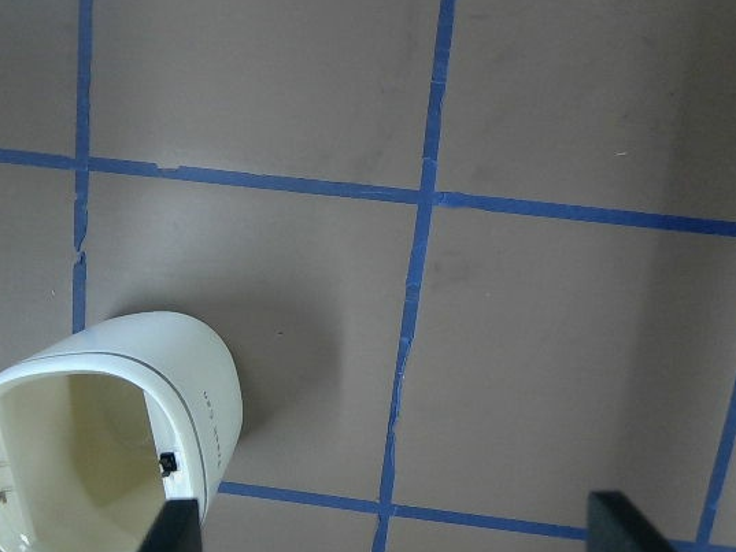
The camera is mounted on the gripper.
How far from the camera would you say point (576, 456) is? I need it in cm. It's about 47.1 cm away.
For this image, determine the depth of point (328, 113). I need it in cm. I'd estimate 42.8 cm.
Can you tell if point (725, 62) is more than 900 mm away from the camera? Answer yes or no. No.
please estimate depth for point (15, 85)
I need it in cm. The camera is 43.2 cm from point (15, 85).
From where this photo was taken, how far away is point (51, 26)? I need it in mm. That's 422 mm.
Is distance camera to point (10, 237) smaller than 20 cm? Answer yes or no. No.
